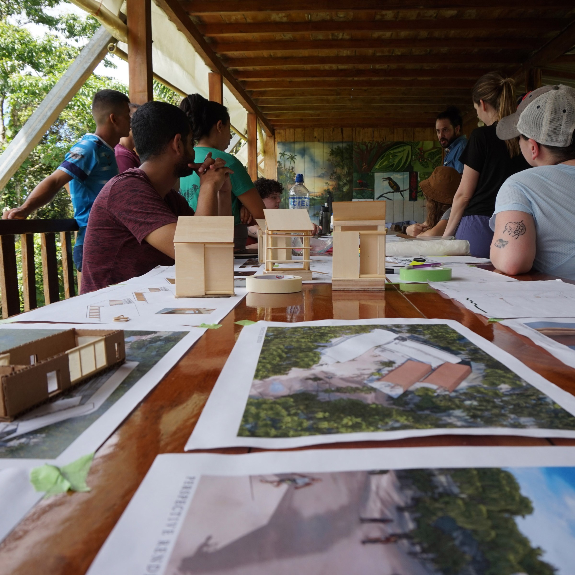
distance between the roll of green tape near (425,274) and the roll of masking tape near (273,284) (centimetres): 36
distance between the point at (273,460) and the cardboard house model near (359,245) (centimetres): 72
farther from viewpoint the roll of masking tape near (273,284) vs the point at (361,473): roll of masking tape near (273,284)
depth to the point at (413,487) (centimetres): 71
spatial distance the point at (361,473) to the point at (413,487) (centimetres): 6
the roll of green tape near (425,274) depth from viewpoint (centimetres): 147
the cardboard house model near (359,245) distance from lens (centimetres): 139
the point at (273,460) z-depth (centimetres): 74
